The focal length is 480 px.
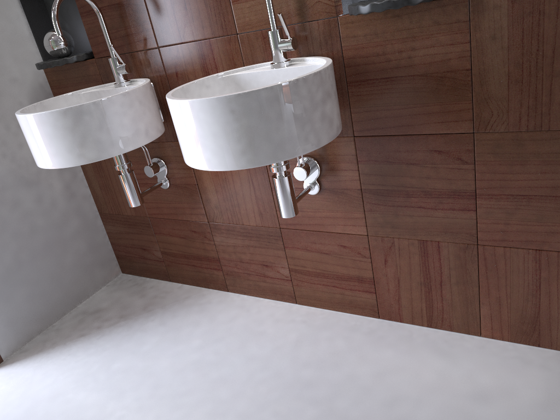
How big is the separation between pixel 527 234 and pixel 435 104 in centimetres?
41

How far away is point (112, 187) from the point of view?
201cm

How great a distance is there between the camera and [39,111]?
159 cm

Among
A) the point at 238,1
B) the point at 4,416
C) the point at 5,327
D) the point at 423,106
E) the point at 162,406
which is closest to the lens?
the point at 423,106

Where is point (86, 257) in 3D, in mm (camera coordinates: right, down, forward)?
(-841, 208, 2104)

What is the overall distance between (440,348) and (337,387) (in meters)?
0.33

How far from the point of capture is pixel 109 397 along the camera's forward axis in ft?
5.01

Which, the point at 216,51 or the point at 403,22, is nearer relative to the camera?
the point at 403,22

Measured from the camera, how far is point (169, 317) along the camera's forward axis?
1.87 meters

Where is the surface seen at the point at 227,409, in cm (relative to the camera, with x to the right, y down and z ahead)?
(-15, 57, 139)

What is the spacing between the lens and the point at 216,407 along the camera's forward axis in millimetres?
1400

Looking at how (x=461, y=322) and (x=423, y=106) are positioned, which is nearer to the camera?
(x=423, y=106)

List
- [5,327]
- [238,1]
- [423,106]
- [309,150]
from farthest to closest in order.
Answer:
[5,327] → [238,1] → [423,106] → [309,150]

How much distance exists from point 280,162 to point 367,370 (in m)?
0.66

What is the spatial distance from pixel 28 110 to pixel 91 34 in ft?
1.17

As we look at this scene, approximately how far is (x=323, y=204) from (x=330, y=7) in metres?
0.57

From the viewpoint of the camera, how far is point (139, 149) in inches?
71.7

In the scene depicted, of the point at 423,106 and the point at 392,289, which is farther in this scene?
the point at 392,289

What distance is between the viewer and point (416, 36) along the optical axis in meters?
1.16

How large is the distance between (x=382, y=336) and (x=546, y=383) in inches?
18.2

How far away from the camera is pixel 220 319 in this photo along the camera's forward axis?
179cm

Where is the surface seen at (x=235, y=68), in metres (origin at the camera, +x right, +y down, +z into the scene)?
(-0.13, -0.42, 1.45)

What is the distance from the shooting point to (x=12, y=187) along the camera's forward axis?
181 centimetres
